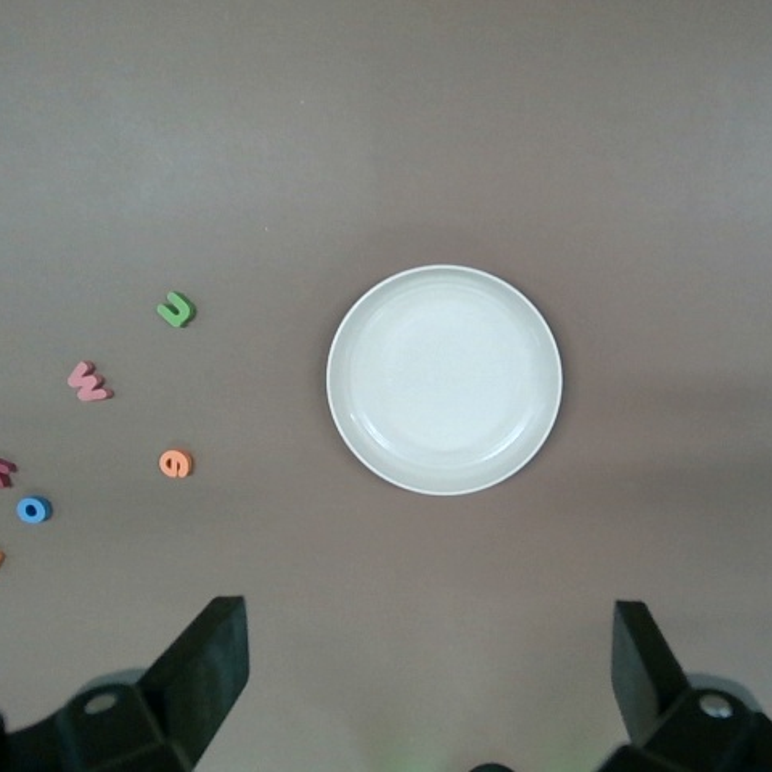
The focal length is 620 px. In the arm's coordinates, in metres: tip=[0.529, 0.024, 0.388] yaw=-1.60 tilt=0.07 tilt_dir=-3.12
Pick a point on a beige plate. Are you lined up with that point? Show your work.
Beige plate: at (444, 378)
Going straight down, the gripper lands at: (458, 373)
Offset right in the image ≈ -0.012 m
Offset up in the image ≈ -0.004 m
Image right, in the arm's axes = (cos(yaw), sin(yaw)) = (cos(-1.60), sin(-1.60)) = (-0.029, -1.000)
Image up, in the arm's axes = (-sin(yaw), cos(yaw)) = (1.000, -0.029)
Move = offset right × image right + offset up × image up = -0.012 × (-0.029, -1.000) + (-0.004) × (1.000, -0.029) = (-0.004, 0.012) m
New position = tip + move = (0.529, 0.024) + (-0.004, 0.012) = (0.525, 0.036) m
Length of the move = √((-0.004)² + 0.012²) = 0.013 m
Lined up (within 0.02 m)? 0.013 < 0.02, so yes
